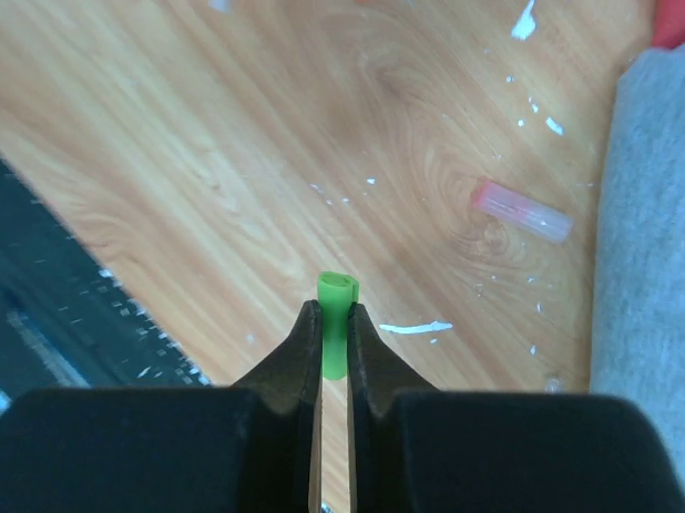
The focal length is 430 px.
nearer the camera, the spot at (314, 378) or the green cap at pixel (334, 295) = The spot at (314, 378)
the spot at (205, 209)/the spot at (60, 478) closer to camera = The spot at (60, 478)
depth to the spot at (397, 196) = 0.194 meters
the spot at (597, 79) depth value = 0.168 meters
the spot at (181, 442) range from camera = 0.031 meters
